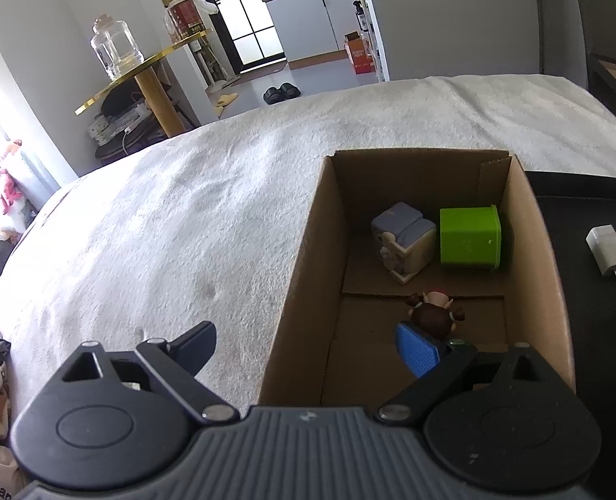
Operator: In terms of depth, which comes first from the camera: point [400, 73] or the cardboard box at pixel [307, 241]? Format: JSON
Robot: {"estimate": "cardboard box at pixel [307, 241]"}
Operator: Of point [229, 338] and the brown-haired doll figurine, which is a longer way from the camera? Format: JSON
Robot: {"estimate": "point [229, 338]"}
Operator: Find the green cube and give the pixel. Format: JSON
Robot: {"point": [470, 236]}
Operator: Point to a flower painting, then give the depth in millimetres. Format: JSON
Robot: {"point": null, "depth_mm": null}
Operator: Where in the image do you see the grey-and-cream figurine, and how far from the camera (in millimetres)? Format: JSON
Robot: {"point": [404, 241], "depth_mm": 208}
